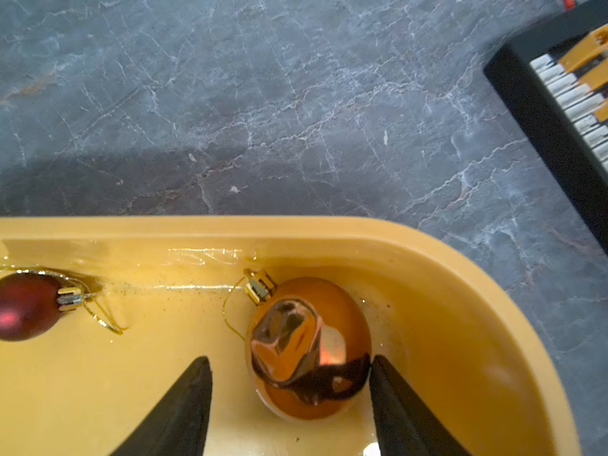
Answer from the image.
- gripper line to the small red ball at pixel x=18, y=305, vertical (wrist cam): 0.008 metres up
- fingers-to-shiny orange-gold ball at pixel x=309, y=345 vertical offset, gripper frame: 0.016 metres up
- hand lateral shift for the small red ball at pixel x=18, y=305: 0.122 metres to the left
- forward distance from the jaw tips along the approach axis to the small red ball at pixel x=18, y=305: 0.025 metres
